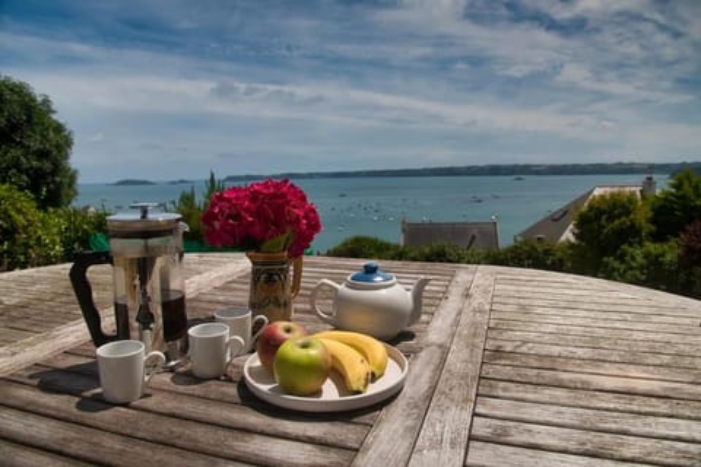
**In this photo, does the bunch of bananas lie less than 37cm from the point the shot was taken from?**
no

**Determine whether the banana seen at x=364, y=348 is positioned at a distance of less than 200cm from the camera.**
yes

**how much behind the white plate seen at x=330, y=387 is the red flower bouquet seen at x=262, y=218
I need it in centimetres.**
13.8

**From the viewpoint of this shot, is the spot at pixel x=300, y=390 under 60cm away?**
no

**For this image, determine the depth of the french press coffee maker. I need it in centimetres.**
87.7

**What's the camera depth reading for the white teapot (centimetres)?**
100.4

